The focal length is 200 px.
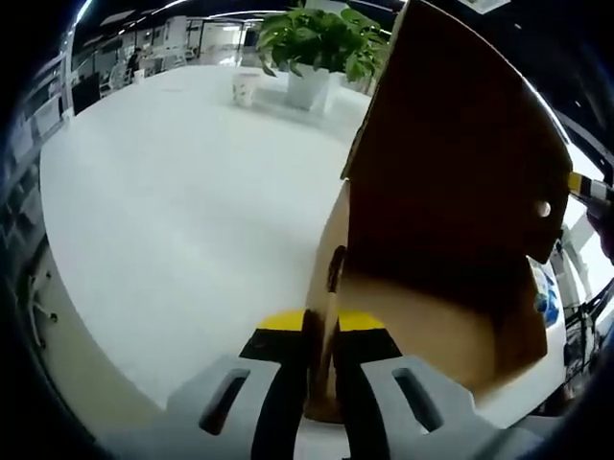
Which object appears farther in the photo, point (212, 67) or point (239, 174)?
point (212, 67)

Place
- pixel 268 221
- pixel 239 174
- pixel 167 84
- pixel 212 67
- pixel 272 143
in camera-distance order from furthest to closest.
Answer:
pixel 212 67 → pixel 167 84 → pixel 272 143 → pixel 239 174 → pixel 268 221

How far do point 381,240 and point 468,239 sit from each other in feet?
0.322

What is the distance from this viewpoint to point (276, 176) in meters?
0.273

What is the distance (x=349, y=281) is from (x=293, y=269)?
0.055 meters

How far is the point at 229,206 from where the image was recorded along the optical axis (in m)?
0.220

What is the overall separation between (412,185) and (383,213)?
0.035 m

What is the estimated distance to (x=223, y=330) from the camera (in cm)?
13.6

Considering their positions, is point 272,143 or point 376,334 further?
point 272,143

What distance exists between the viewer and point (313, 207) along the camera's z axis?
0.251 meters

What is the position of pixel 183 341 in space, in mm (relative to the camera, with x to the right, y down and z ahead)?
(-107, 97, 118)

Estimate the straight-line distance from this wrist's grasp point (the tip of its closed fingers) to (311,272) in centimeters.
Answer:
6.8

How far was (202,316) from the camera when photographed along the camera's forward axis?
0.451 ft

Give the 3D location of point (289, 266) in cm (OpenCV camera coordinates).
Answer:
(-2.6, 4.2, 19.1)

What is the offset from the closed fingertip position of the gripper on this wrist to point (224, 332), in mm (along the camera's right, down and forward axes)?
(-71, 38, 11)

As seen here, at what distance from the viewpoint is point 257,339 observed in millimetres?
75

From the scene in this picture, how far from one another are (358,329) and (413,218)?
4.51 inches

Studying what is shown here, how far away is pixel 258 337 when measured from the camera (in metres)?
0.077

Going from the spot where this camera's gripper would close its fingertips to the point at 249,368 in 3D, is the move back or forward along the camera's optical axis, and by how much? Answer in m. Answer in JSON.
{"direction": "back", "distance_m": 0.069}

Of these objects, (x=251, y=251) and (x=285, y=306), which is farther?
(x=251, y=251)

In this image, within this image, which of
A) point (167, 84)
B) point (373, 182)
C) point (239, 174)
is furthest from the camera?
point (167, 84)

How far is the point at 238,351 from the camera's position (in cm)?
12.8

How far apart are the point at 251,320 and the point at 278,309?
26mm

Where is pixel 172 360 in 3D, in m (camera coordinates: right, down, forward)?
(-0.116, 0.112, 0.103)

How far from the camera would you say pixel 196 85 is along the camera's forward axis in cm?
54.4

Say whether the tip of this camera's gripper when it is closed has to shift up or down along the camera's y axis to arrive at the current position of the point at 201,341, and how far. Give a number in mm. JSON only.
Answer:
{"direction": "down", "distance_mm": 45}

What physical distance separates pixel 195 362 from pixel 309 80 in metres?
0.556
